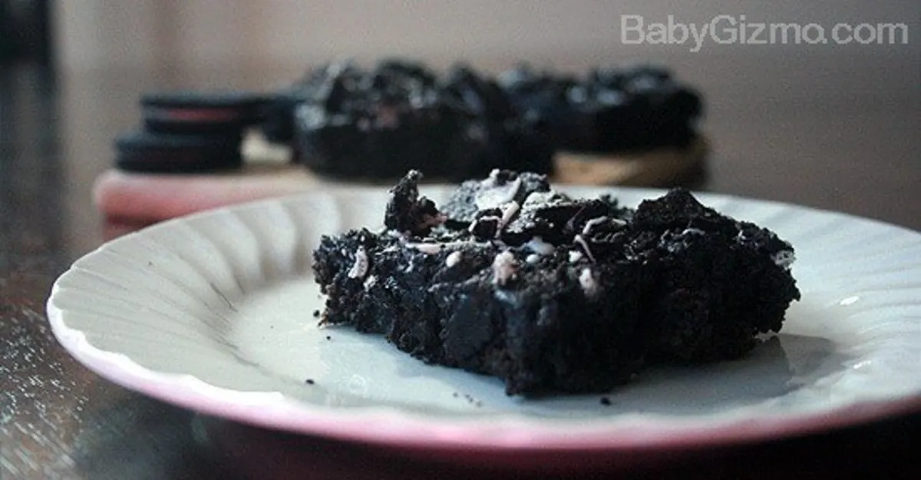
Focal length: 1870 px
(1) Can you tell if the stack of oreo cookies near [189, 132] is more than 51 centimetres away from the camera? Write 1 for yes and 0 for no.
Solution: 1
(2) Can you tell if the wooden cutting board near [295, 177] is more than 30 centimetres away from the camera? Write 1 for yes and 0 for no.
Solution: 1
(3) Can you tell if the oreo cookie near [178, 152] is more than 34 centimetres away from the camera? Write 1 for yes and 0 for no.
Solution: 1
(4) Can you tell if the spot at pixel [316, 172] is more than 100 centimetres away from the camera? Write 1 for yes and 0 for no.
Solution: 0
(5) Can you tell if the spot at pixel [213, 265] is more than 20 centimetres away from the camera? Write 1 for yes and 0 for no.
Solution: 1
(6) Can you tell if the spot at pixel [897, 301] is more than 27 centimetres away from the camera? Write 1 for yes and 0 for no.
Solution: 1
